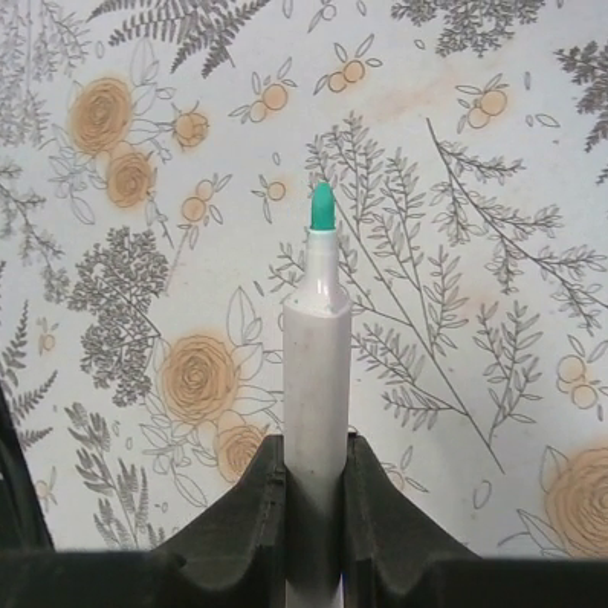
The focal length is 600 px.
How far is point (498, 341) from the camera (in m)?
0.219
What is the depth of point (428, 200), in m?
0.233
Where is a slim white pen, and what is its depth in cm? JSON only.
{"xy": [318, 306], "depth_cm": 10.1}
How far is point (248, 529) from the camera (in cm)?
8.8
